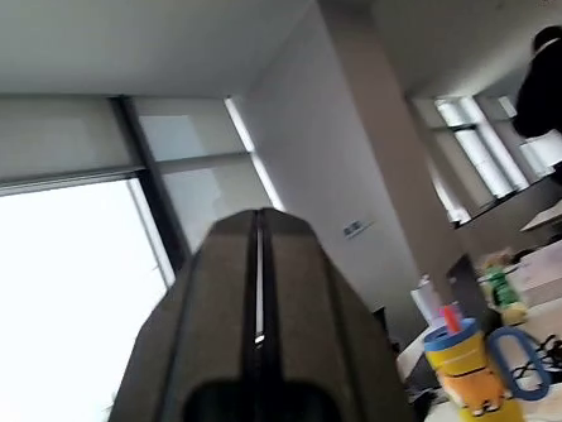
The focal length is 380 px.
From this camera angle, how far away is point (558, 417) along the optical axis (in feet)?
1.761

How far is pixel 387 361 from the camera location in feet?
0.212

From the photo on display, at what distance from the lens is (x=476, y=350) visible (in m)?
0.465

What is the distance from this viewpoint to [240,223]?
8.1cm

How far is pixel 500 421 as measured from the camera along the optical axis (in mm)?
454

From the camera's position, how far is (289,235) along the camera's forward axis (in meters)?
0.078

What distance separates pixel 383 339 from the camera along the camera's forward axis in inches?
2.68

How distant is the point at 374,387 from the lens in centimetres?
6.0
